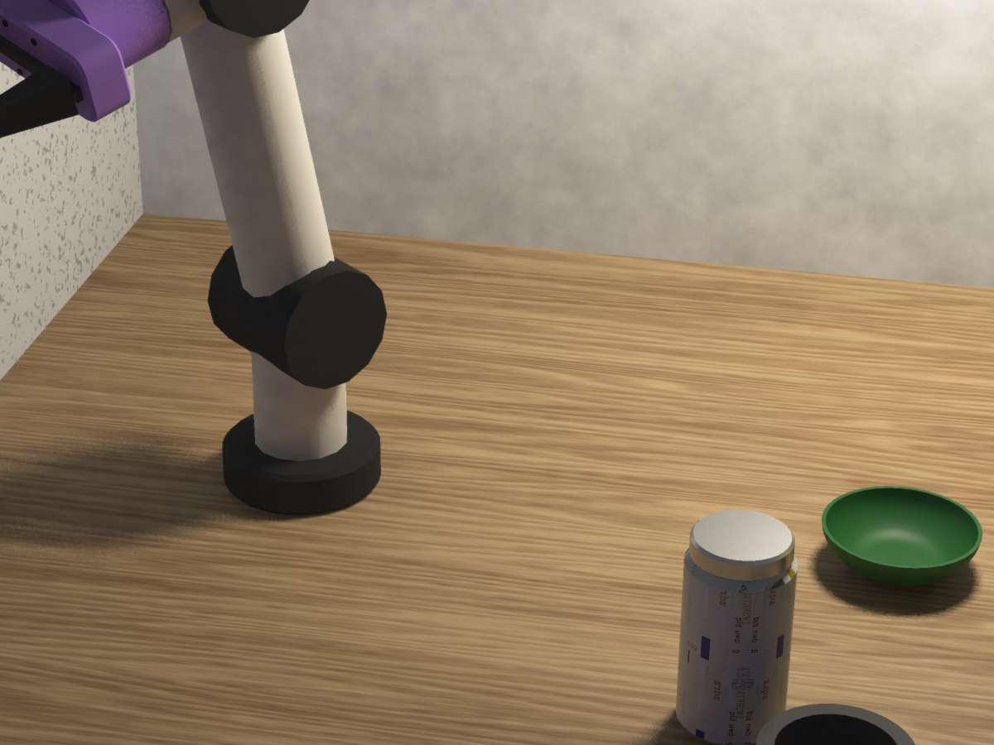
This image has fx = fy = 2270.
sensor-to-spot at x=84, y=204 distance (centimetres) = 206
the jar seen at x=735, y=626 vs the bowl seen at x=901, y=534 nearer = jar
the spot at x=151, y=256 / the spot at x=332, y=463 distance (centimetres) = 50
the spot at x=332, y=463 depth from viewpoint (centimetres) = 171
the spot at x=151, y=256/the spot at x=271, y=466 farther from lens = spot at x=151, y=256
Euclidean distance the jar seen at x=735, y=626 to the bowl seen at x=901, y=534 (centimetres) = 32
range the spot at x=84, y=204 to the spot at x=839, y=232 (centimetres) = 69
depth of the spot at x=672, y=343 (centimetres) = 198
